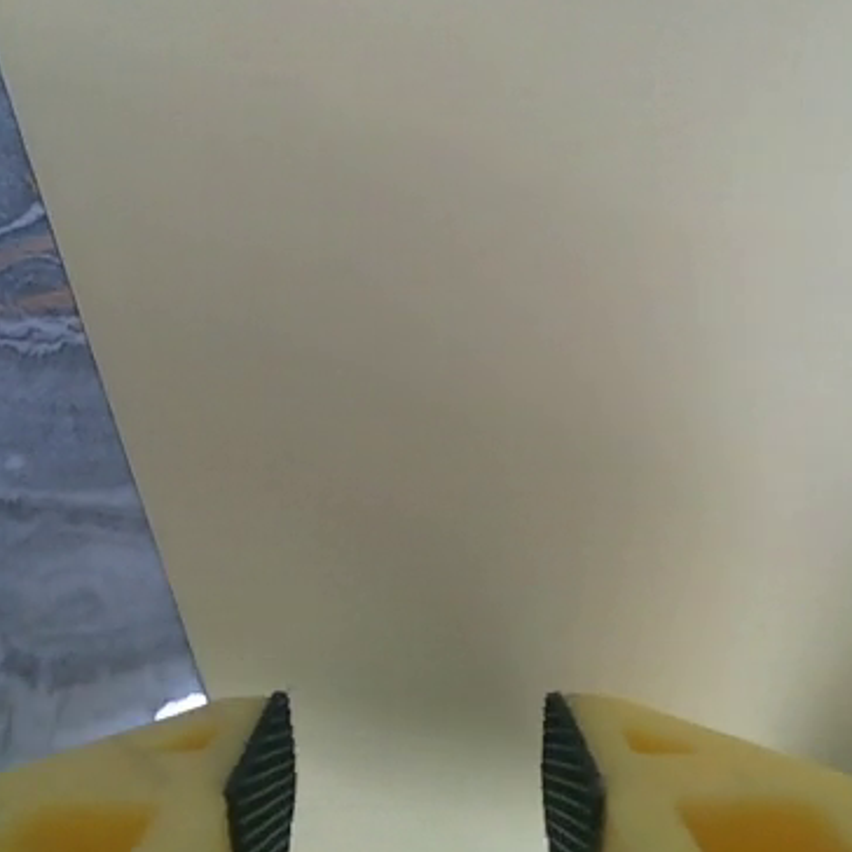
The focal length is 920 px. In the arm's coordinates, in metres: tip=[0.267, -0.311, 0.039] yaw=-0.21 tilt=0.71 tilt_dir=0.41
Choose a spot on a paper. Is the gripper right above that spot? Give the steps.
Paper: pixel (581, 258)
Where the gripper would land: (297, 670)
Error right in the picture ≈ 0.047 m
Error up in the picture ≈ 0.053 m
Picture right, in the arm's axes = (cos(yaw), sin(yaw)) = (cos(-0.21), sin(-0.21)) = (0.978, -0.208)
Picture up, in the arm's axes = (-sin(yaw), cos(yaw)) = (0.208, 0.978)
Move = error right * picture right + error up * picture up = 0.047 * (0.978, -0.208) + 0.053 * (0.208, 0.978) = (0.057, 0.042) m
Goal = tip + move = (0.267, -0.311) + (0.057, 0.042) = (0.324, -0.269) m
Length of the move = sqrt(0.057^2 + 0.042^2) = 0.071 m
Lined up (within 0.02 m)? 0.071 >= 0.02, so no
